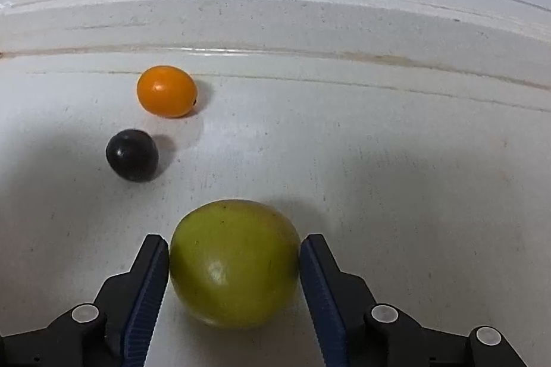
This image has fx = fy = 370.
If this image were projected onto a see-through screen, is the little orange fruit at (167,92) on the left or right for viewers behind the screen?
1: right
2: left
1

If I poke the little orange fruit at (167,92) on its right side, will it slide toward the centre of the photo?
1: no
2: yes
1

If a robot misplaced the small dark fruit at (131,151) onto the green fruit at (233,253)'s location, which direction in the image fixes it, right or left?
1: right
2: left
2

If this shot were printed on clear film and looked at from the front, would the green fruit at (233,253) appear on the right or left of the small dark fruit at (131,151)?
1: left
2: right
2

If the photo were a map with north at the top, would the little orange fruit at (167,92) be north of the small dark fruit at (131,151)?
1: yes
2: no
1

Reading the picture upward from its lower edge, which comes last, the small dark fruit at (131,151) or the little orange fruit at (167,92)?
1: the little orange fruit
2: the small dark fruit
1

